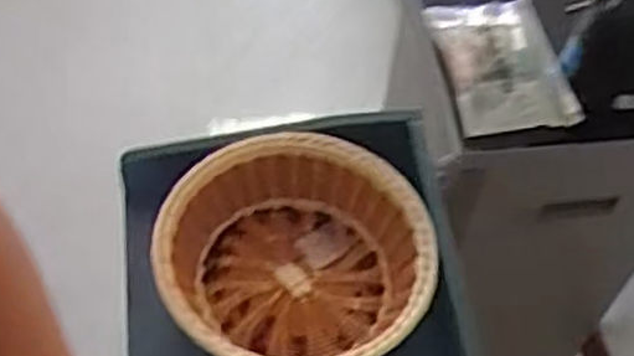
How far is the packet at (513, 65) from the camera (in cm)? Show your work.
Edges: (423, 9), (584, 119)
Real size ≈ 23.2 cm
Size in pixels = √((584 - 423)² + (119 - 9)²) = 195 px
Focal length ≈ 890 px
Depth = focal length × real size / size in pixels = 890 × 23.2 / 195 = 105.9 cm
